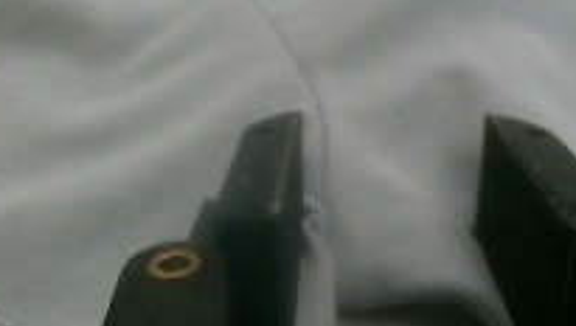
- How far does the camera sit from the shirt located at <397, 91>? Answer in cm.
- 11.1 cm.
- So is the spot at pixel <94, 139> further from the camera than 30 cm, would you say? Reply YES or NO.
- NO.
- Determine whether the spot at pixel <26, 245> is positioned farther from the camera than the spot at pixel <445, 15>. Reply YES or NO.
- NO.
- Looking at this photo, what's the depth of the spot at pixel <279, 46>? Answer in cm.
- 12.5 cm.
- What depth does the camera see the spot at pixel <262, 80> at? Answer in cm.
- 11.8 cm.
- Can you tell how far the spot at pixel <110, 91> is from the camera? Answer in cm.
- 13.0 cm.
